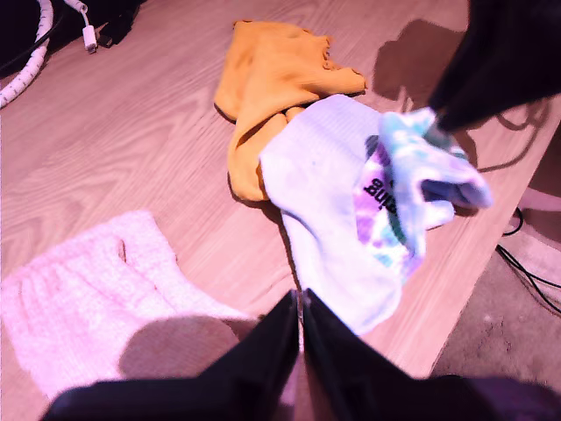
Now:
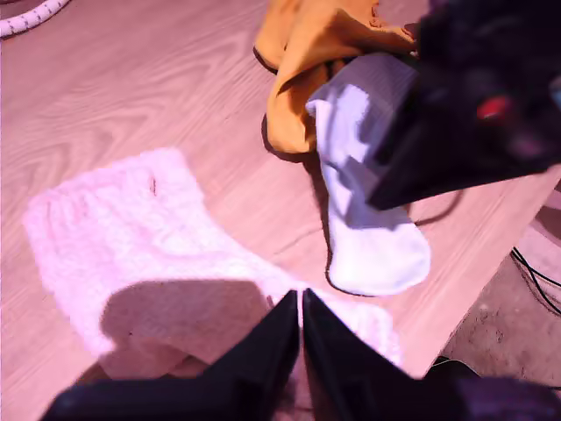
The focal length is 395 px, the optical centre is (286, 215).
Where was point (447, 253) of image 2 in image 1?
[420, 281]
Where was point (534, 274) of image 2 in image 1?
[532, 278]
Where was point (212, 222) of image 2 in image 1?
[185, 279]
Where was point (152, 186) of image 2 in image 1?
[122, 251]
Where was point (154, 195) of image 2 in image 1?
[124, 259]
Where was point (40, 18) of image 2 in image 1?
[7, 99]
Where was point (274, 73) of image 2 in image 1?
[235, 125]
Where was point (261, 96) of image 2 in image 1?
[225, 148]
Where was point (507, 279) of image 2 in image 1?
[506, 287]
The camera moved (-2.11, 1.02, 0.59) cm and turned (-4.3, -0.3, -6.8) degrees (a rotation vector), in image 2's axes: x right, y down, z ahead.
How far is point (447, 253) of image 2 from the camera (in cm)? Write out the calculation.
Same point in image 1: (420, 281)
Lens distortion: small
With the camera's turn undone = (420, 281) rotated by (4.3, 0.3, 6.8) degrees = (414, 266)
Shift in x = 414 - 447 = -33 px
Pixels from centre = 414 - 286 = 128 px
Depth = (focal length · move right - pixels from centre · move ahead) / shift = (395 · (-2.11) - 128 · 0.59) / (-33) = (-833.45 - 75.52) / (-33) = -908.97 / (-33) = 27.5 cm
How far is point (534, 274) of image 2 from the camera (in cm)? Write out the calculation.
Same point in image 1: (532, 278)
Lens distortion: small
With the camera's turn undone = (532, 278) rotated by (4.3, 0.3, 6.8) degrees = (525, 277)
Shift in x = 525 - 534 = -9 px, too small to triangulate
Depth by eye ≈ 117.0 cm
